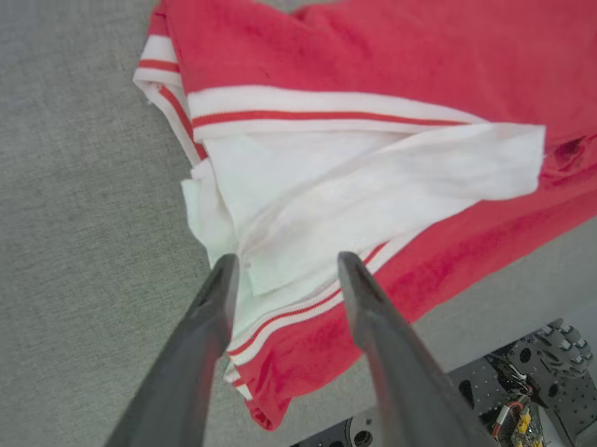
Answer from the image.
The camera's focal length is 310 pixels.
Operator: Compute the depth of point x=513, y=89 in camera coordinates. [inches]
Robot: 7.1
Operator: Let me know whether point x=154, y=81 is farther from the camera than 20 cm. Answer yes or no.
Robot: no
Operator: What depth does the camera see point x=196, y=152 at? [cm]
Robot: 13.8
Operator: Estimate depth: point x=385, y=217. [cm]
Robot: 16.3
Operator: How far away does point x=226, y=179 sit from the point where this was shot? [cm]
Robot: 13.7
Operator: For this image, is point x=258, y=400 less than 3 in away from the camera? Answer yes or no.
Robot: no
